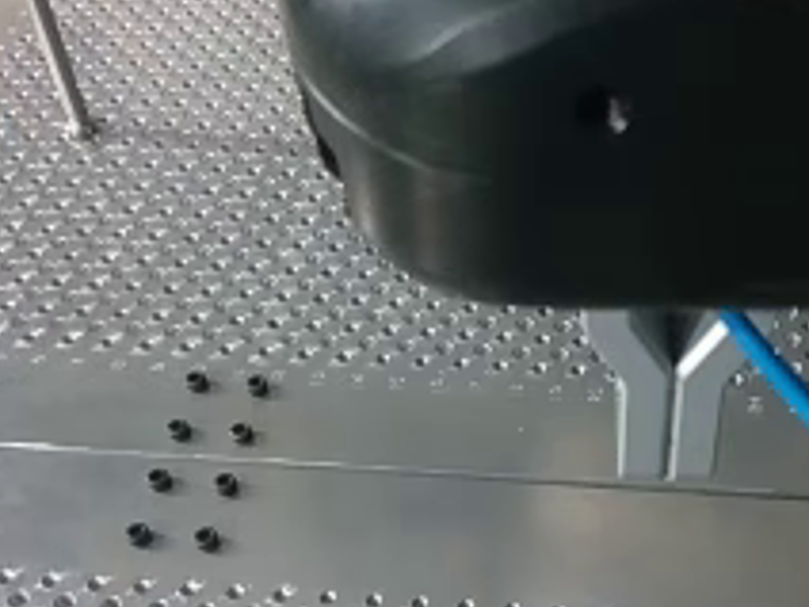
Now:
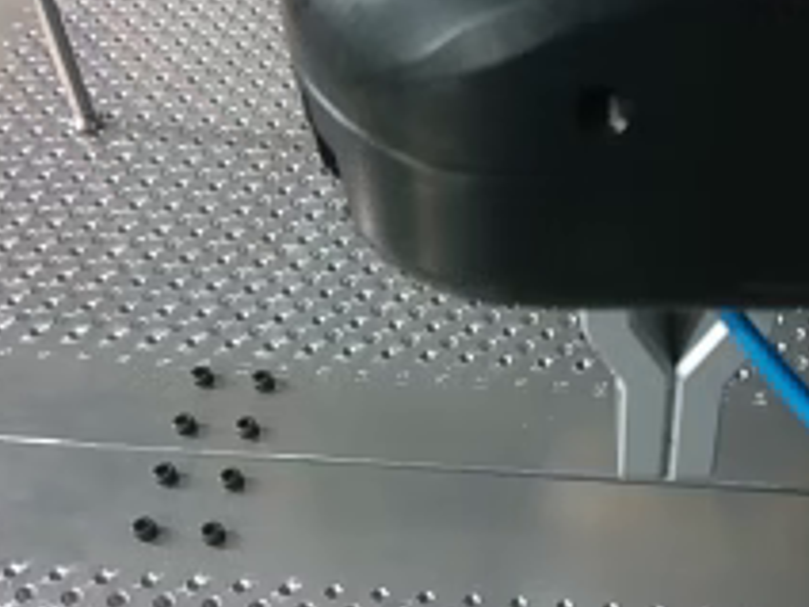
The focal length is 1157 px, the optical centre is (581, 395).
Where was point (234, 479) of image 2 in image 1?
[229, 484]
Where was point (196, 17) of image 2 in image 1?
[191, 21]
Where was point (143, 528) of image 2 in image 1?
[136, 534]
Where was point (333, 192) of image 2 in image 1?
[329, 197]
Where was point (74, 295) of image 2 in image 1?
[68, 300]
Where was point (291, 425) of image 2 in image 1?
[286, 430]
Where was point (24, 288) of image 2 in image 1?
[18, 292]
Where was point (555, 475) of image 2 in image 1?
[550, 480]
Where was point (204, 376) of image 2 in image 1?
[198, 381]
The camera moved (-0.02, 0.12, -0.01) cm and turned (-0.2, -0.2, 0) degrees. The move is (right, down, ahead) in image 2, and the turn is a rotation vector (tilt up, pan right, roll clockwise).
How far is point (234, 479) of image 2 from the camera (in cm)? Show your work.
Same point in image 1: (229, 484)
Lens distortion: small
Without the rotation = (229, 484) rotated by (0.2, 0.2, 0) degrees = (233, 480)
Shift in x = 233 - 234 = -1 px, too small to triangulate
Depth ≈ 53.3 cm
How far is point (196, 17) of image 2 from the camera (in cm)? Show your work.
Same point in image 1: (191, 21)
Lens distortion: small
Without the rotation = (191, 21) rotated by (0.2, 0.2, 0) degrees = (195, 17)
Shift in x = 195 - 196 = -1 px, too small to triangulate
Depth ≈ 78.1 cm
